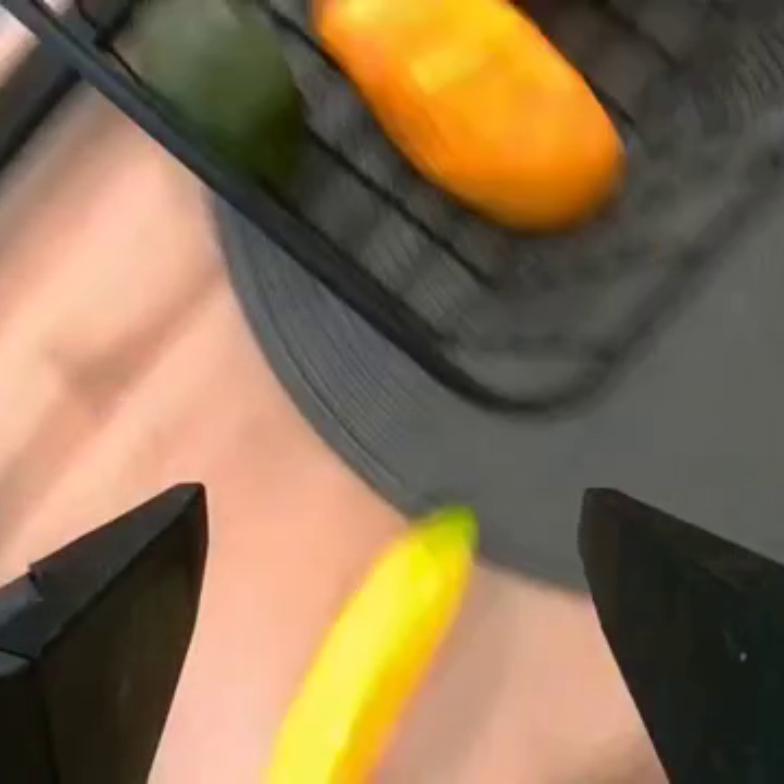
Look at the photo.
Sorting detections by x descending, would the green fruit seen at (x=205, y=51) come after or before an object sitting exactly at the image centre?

after

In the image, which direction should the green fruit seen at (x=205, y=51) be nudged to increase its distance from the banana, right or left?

left

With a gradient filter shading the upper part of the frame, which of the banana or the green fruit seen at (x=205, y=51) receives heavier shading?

the green fruit

